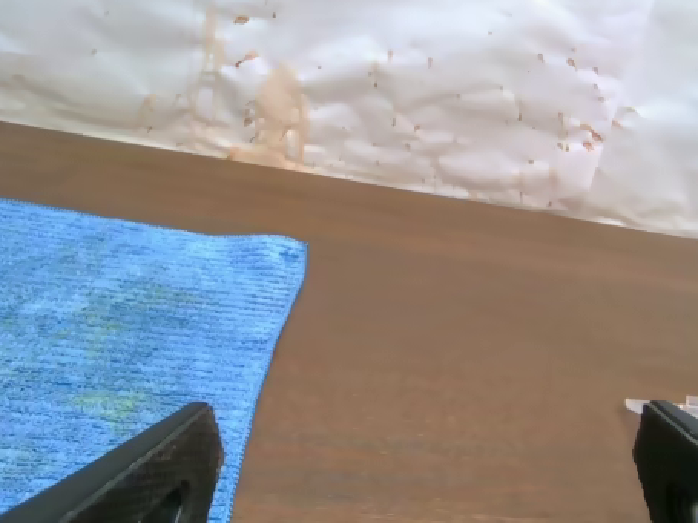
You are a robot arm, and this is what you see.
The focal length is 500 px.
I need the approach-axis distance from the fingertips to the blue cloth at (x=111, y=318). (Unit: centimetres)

19.1 cm.

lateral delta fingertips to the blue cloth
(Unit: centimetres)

Left 21.7 cm.

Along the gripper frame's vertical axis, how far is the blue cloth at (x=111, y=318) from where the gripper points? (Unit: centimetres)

Down 11.5 cm.

